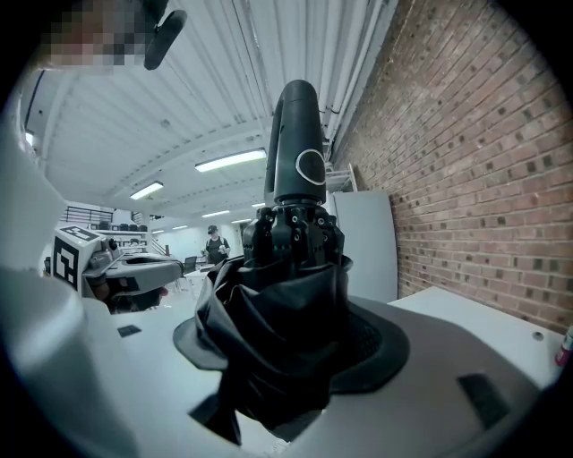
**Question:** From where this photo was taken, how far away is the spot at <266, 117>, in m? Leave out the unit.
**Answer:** 1.572

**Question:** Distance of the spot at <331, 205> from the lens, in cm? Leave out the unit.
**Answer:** 97.1

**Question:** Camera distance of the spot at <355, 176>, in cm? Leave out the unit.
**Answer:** 159.2

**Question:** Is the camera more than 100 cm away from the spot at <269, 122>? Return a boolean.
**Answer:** true

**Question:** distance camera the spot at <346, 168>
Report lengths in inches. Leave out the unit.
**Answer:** 71.1

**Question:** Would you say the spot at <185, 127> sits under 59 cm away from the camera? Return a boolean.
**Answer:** false

